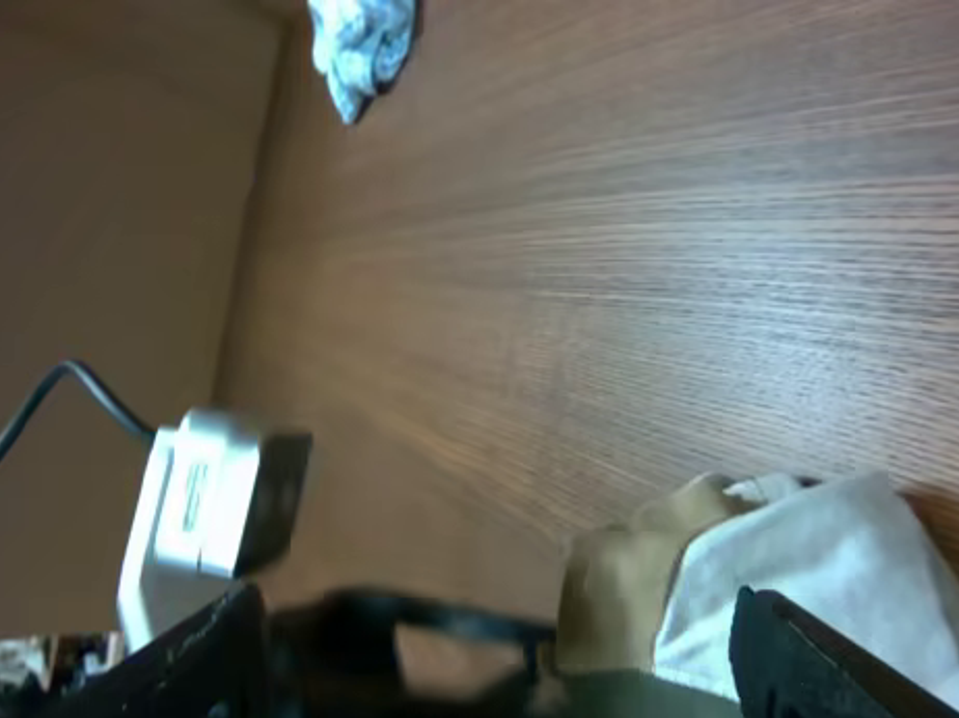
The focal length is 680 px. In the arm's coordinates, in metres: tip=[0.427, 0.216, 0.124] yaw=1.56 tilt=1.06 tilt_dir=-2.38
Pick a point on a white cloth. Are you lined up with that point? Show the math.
White cloth: at (835, 546)
Where the gripper would land if lowered vertically: (840, 590)
Gap right in the image ≈ 0.000 m
Gap up in the image ≈ 0.010 m
Image right, in the arm's axes = (cos(yaw), sin(yaw)) = (cos(1.56), sin(1.56)) = (0.011, 1.000)
Image up, in the arm's axes = (-sin(yaw), cos(yaw)) = (-1.000, 0.011)
Move = gap right × image right + gap up × image up = 0.000 × (0.011, 1.000) + 0.010 × (-1.000, 0.011) = (-0.010, 0.000) m
Target = tip + move = (0.427, 0.216) + (-0.010, 0.000) = (0.417, 0.216) m
Length of the move = √((-0.010)² + 0.000²) = 0.010 m
Lined up (within 0.02 m)? 0.010 < 0.02, so yes
